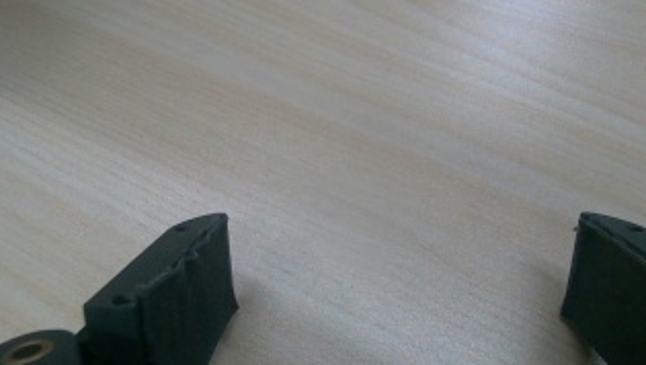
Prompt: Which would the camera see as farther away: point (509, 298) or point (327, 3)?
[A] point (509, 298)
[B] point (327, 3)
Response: [B]

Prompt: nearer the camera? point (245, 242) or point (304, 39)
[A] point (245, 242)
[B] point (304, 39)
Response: [A]

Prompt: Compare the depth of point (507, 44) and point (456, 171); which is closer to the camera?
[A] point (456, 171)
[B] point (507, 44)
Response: [A]

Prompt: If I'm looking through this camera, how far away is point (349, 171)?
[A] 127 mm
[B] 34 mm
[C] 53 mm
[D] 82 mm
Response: [A]

